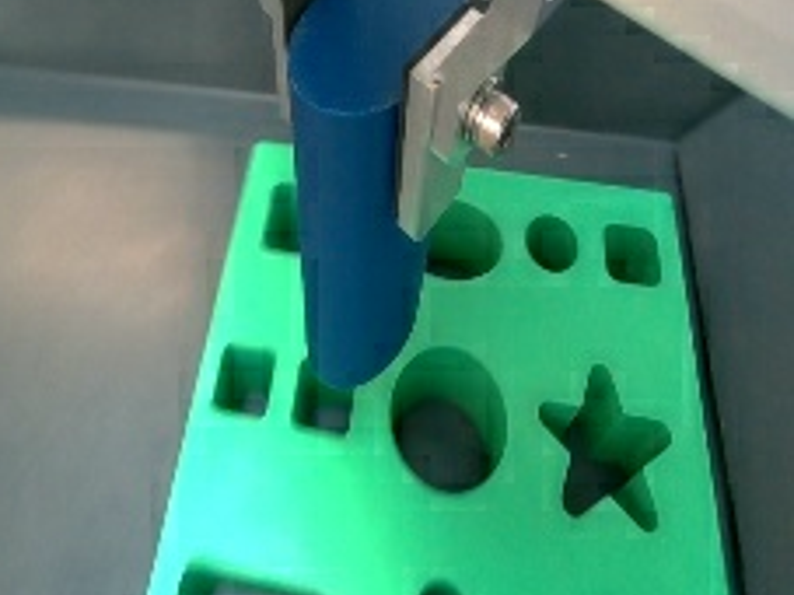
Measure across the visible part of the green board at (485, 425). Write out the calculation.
Actual size ~ 23.6 cm
Edges: (187, 425), (701, 425)
Size in the image = 701 - 187 = 514 px
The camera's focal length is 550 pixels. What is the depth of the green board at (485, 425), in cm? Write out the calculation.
Depth = focal length * actual size / size in the image = 550 * 23.6 / 514 = 25.3 cm
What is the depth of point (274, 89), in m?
0.401
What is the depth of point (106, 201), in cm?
37.6
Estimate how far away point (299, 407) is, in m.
0.272
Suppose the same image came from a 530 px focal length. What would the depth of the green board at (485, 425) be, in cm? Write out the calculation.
Depth = focal length * actual size / size in the image = 530 * 23.6 / 514 = 24.3 cm
